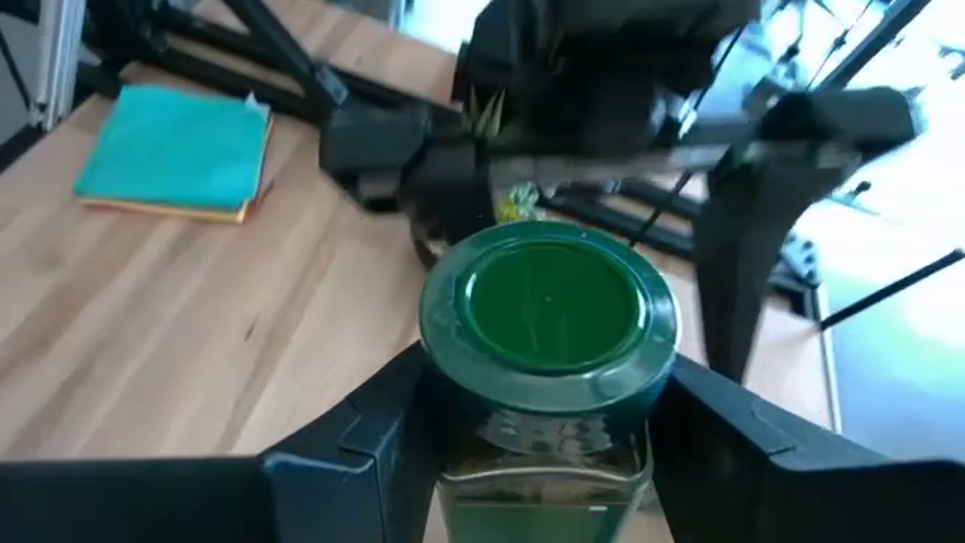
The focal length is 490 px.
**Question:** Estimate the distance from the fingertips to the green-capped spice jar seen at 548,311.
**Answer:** 3.1 cm

